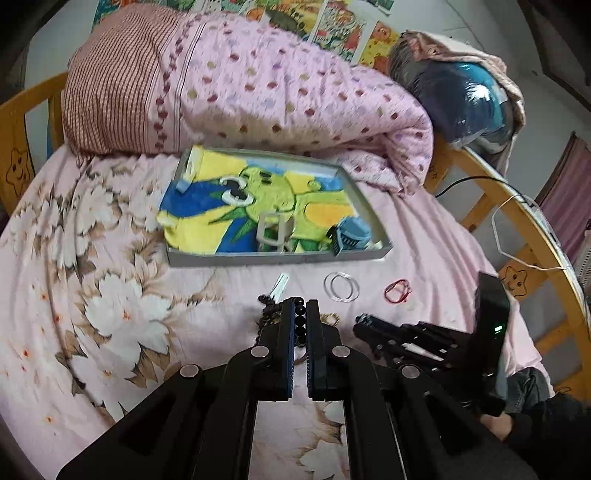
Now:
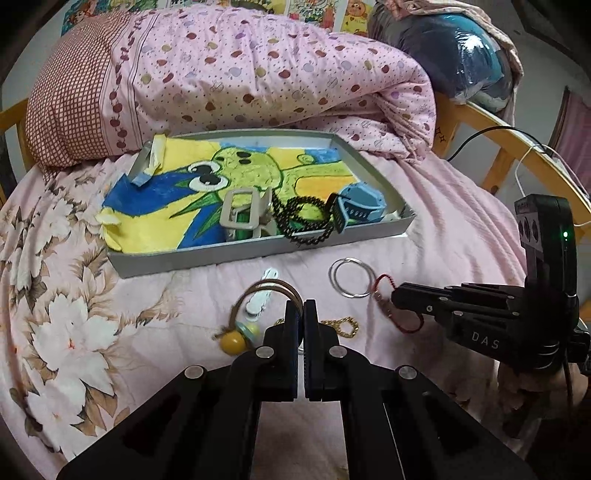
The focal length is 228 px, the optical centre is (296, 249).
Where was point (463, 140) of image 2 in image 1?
[452, 181]
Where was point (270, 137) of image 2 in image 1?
[288, 162]
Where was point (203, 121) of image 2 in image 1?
[234, 139]
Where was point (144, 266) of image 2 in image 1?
[195, 261]
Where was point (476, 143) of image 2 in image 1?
[463, 186]
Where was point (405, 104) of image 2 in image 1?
[406, 146]
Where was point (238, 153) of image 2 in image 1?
[261, 173]
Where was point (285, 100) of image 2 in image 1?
[305, 134]
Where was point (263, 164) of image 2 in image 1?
[281, 187]
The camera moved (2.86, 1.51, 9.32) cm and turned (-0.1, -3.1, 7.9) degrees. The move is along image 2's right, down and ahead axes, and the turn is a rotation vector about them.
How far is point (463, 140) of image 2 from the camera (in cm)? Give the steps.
Same point in image 1: (452, 181)
Lens distortion: too large to triangulate
Depth by eye ≈ 43.1 cm
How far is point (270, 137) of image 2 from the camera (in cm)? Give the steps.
Same point in image 1: (288, 162)
Lens distortion: too large to triangulate
Depth by eye ≈ 36.8 cm
